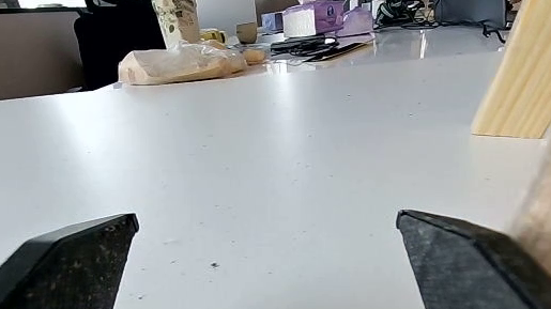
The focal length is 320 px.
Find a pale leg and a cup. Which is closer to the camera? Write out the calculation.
Pale leg: at (542, 42), depth: about 17.9 cm
Cup: at (177, 13), depth: about 61.0 cm
Depths: 17.9 < 61.0
Closer: pale leg
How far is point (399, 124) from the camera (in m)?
0.249
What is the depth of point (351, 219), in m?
0.155
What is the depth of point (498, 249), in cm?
6.2
